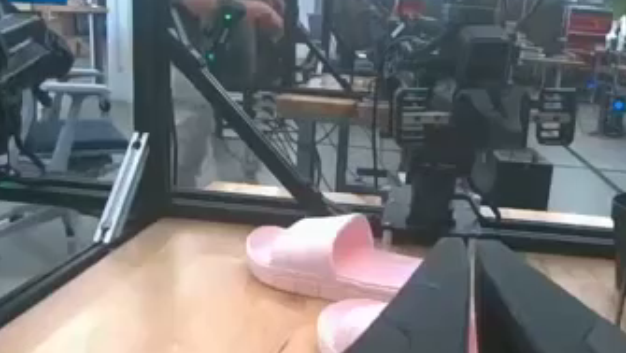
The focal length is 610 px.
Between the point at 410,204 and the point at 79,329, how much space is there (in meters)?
0.388

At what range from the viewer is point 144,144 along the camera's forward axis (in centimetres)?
77.8

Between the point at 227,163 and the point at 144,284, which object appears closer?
the point at 144,284

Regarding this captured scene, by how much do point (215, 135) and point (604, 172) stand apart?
3.316 meters

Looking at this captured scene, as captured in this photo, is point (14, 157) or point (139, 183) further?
point (14, 157)

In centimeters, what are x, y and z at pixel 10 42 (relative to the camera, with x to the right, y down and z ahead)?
(-36.5, -16.5, 80.5)

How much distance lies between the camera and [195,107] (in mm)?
802

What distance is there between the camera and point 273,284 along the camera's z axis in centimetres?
60.9

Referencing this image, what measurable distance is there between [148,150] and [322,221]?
28.1 centimetres

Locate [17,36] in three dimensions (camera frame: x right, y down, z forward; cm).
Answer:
(-36.1, -17.4, 81.4)

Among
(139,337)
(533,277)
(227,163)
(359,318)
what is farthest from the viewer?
(227,163)

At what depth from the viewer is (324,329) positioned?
0.485 metres

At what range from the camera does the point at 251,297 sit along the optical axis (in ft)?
1.938

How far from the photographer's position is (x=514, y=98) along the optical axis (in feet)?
1.907

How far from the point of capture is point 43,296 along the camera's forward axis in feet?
1.917

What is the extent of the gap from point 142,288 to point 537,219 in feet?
1.622

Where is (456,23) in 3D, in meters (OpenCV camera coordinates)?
(0.152, -0.162, 0.625)

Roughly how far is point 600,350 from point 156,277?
602 millimetres

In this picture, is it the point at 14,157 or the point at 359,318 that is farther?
the point at 14,157

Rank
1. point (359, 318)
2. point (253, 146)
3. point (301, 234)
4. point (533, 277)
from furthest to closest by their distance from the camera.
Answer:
point (253, 146), point (301, 234), point (359, 318), point (533, 277)

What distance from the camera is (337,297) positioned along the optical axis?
22.70 inches

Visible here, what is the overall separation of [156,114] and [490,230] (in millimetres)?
439

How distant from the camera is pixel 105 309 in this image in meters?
0.561
